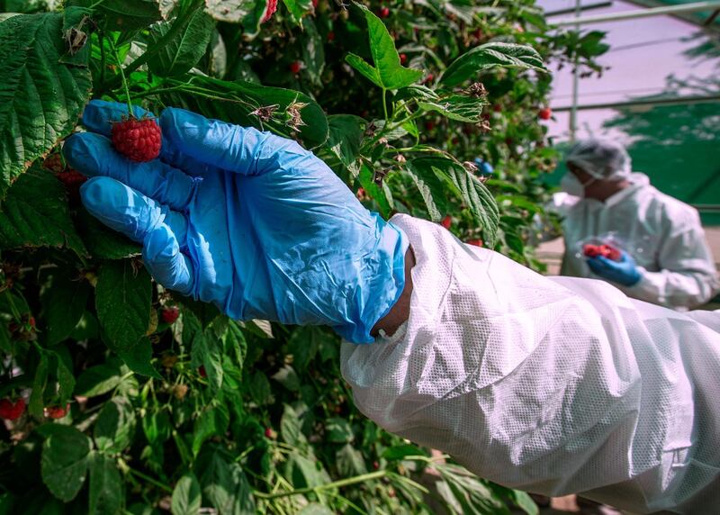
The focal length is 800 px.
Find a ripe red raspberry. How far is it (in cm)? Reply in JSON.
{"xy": [138, 139], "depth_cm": 35.7}
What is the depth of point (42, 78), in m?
0.325
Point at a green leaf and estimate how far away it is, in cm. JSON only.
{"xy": [255, 101], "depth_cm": 40.3}
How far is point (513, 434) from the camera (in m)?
0.451
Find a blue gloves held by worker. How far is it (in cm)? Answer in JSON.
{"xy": [245, 222], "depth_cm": 43.9}
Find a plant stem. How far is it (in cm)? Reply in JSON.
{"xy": [325, 486], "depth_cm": 69.3}
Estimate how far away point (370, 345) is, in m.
0.461
